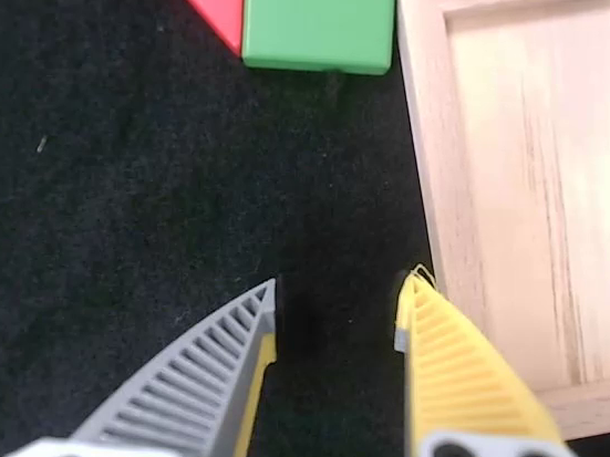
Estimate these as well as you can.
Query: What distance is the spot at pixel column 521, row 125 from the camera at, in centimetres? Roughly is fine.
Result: approx. 13 centimetres
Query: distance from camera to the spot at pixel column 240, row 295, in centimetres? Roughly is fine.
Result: approx. 13 centimetres
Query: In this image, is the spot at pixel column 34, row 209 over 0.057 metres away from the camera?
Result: yes
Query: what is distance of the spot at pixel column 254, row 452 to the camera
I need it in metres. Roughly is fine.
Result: approx. 0.13 metres
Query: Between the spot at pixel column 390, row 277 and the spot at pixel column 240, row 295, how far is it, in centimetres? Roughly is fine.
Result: approx. 4 centimetres
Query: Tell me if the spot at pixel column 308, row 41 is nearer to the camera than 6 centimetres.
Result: no
